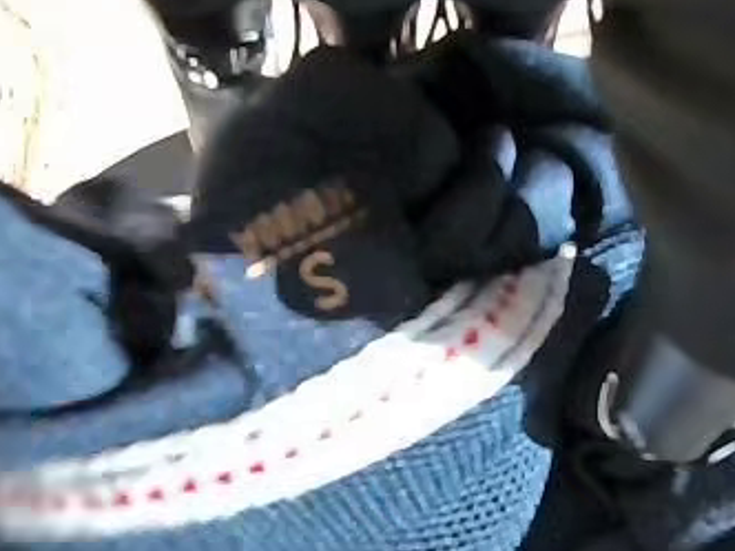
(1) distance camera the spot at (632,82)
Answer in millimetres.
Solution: 61 millimetres
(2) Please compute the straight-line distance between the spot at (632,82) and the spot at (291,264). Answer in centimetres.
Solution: 4.2 centimetres
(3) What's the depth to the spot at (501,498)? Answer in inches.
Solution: 3.4 inches
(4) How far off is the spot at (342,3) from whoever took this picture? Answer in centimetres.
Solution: 8.3 centimetres
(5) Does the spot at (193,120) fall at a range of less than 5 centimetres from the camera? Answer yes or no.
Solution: no
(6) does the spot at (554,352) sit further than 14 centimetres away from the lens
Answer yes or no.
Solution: no
